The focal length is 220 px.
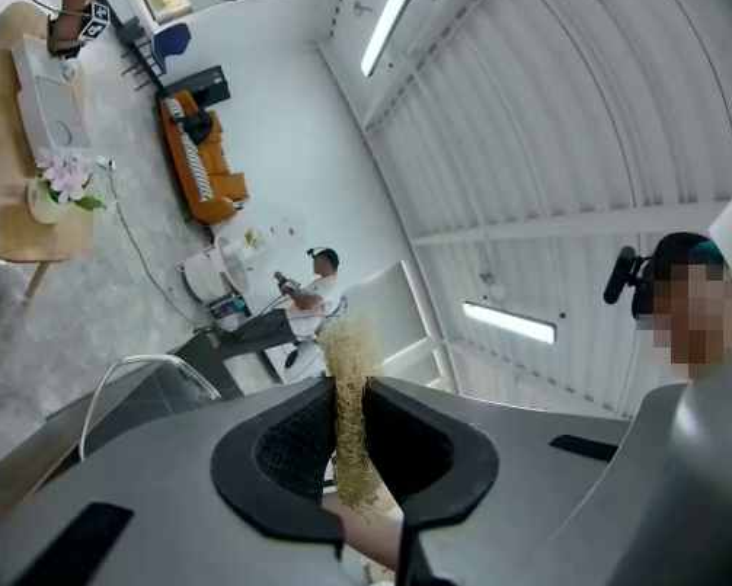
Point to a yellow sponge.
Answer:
[345,388]

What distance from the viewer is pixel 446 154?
2.083 m

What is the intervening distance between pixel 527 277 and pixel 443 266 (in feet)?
4.502

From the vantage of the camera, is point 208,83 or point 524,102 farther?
point 208,83

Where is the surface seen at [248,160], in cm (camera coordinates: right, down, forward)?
(-161.1, -181.7, 246.7)

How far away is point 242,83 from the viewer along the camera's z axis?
2141 mm

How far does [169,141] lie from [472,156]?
129.86 inches

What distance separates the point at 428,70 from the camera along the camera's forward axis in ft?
5.073

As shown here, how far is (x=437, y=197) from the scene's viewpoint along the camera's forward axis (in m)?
2.583

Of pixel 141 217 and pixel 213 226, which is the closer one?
pixel 141 217

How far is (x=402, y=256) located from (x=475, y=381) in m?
2.711

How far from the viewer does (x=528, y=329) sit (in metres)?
1.828

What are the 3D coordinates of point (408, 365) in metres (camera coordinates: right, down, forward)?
(0.758, 1.303, 3.895)

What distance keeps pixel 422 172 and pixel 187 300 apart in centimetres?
295.9

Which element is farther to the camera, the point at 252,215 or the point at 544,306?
the point at 252,215

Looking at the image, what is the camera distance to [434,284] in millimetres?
3524

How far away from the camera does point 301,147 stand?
105.37 inches

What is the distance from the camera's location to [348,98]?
8.588 feet
